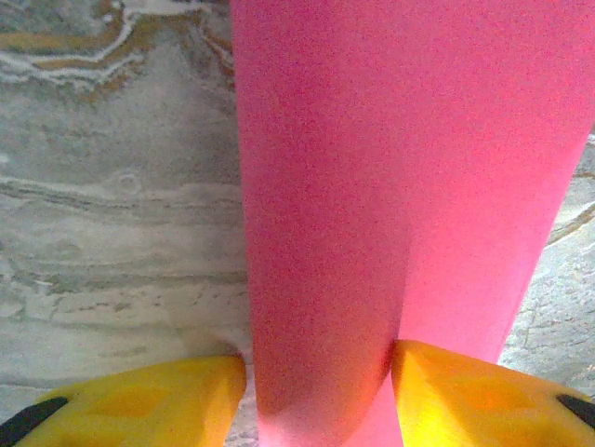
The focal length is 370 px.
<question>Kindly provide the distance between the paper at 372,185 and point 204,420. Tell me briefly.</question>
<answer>My estimate is 6.0 cm.</answer>
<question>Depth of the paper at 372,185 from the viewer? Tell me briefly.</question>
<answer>I'd say 7.0 cm.</answer>
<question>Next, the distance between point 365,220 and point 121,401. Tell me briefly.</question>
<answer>About 5.8 cm, straight-line.</answer>
